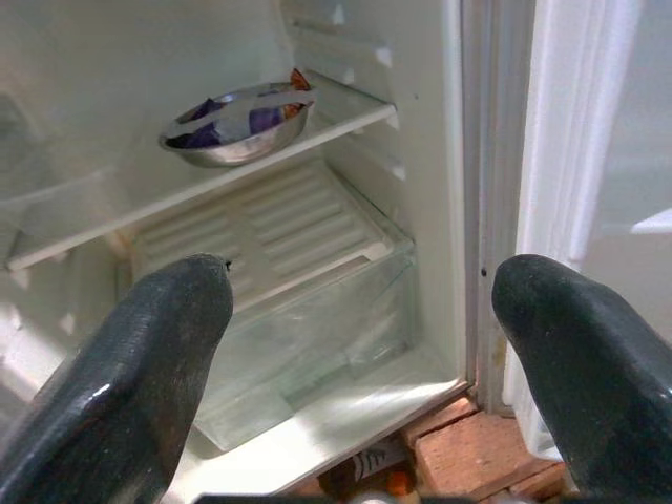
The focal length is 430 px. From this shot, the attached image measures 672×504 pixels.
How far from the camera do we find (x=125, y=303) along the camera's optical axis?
0.231 feet

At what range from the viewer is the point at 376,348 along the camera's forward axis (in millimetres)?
656

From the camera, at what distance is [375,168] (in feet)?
1.79

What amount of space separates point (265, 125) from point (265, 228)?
8.58 inches

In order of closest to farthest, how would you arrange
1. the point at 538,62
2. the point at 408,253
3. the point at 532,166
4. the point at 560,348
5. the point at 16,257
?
1. the point at 560,348
2. the point at 538,62
3. the point at 532,166
4. the point at 16,257
5. the point at 408,253

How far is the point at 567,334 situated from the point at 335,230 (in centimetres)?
48.3

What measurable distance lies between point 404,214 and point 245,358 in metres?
0.27

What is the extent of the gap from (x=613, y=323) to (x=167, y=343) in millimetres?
71

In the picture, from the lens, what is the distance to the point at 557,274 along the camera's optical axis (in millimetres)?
83

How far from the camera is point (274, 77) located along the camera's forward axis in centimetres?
61.0

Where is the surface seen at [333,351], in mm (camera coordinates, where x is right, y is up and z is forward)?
(-5, -138, 613)

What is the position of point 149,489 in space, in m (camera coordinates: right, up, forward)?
(-0.030, -0.038, 0.068)

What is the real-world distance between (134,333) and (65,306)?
434mm

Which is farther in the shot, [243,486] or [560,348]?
[243,486]

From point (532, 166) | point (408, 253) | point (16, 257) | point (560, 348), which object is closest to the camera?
point (560, 348)

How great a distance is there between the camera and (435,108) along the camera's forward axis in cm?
38.2

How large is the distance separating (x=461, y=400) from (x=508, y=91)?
0.51 m

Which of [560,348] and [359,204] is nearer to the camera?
[560,348]

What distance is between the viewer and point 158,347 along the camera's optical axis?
0.212ft

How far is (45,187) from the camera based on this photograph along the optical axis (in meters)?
0.34

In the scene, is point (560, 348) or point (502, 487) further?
point (502, 487)

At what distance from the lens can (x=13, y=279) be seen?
1.172 feet

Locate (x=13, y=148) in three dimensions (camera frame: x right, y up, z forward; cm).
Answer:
(-34.9, 11.6, 45.3)
